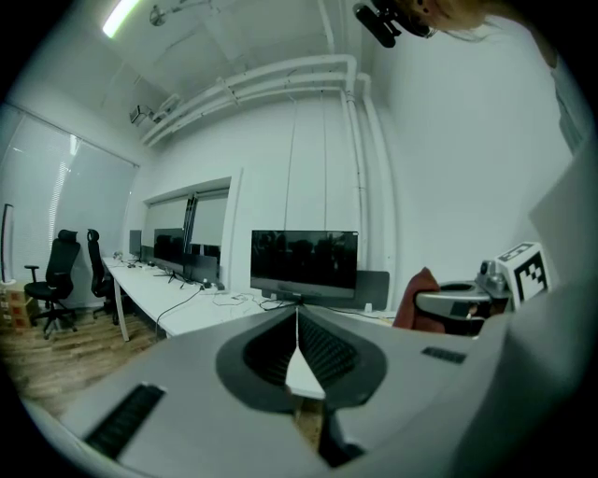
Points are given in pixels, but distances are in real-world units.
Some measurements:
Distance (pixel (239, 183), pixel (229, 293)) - 37.3 inches
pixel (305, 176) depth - 42.4 inches
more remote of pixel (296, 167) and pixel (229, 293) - pixel (296, 167)
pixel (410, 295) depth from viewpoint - 6.5 inches
